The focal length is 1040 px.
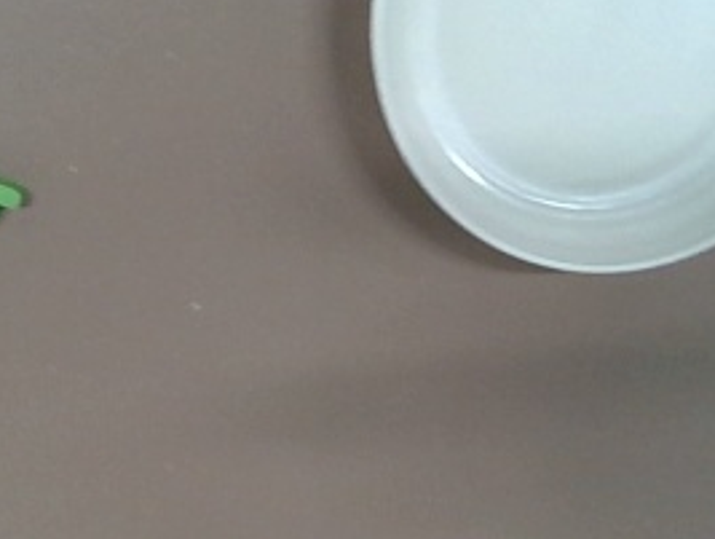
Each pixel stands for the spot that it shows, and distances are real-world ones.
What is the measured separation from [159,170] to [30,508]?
0.169 meters

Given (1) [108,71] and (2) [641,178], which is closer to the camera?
(1) [108,71]

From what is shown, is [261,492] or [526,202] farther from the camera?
[261,492]

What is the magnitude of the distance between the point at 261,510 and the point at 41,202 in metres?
0.173

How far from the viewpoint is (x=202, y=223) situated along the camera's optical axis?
1.430ft

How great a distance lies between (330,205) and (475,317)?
8.3 centimetres

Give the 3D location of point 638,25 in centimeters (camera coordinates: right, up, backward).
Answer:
(11.2, 9.7, -43.2)

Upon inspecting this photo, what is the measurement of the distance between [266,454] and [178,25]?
0.192 meters

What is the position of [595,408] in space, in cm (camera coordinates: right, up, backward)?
(10.9, -6.4, -48.3)

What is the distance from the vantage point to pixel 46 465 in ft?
1.498

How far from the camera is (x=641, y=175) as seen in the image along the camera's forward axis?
44.8cm

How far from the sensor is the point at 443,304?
46.0 centimetres

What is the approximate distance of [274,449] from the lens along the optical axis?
46.9cm

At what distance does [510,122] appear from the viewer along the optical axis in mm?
434

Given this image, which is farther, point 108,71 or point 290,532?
point 290,532

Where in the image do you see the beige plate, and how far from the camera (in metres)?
(625, 4), 0.429 metres

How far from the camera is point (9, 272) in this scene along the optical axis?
1.413 ft

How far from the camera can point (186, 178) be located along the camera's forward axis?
1.409 ft
